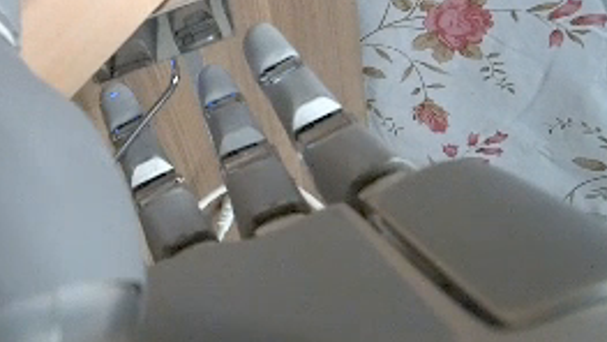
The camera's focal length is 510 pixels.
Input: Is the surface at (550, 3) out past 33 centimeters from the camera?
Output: Yes.
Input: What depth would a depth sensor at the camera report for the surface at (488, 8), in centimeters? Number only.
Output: 54.3
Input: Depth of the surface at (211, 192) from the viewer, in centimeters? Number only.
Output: 35.9
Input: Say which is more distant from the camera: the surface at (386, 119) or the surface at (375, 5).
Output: surface at (386, 119)
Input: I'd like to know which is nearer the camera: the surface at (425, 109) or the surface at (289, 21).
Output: surface at (289, 21)
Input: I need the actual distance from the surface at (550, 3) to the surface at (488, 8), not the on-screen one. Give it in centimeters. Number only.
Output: 4.4
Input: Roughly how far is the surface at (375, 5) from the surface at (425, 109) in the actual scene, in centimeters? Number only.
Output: 13.6
